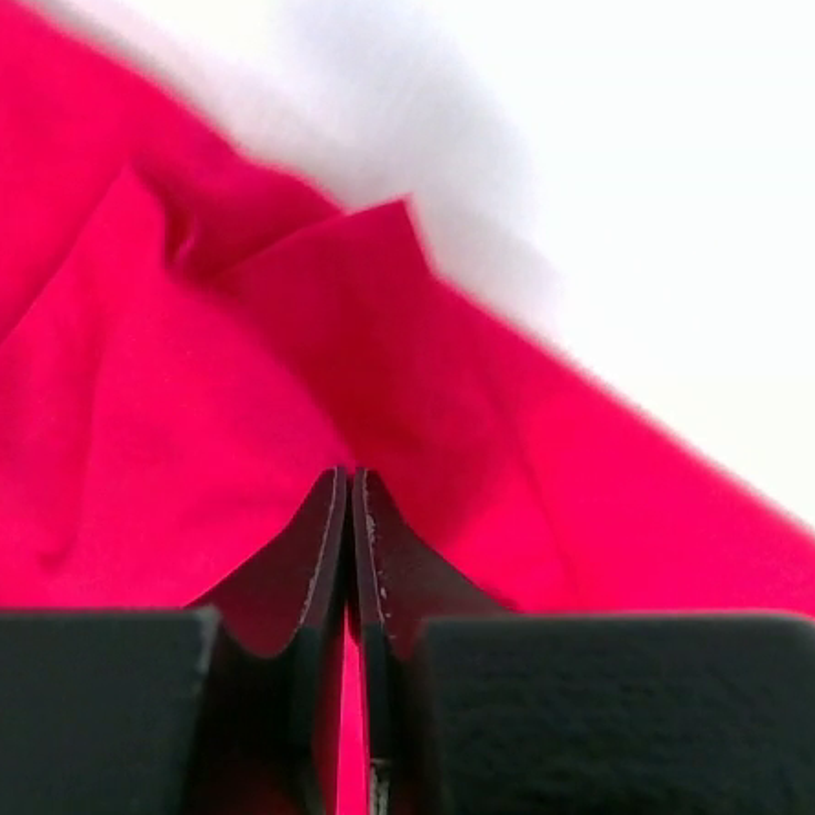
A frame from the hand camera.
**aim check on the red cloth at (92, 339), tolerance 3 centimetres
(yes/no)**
no

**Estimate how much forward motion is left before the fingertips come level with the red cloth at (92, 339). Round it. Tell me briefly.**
Estimated 5 centimetres.

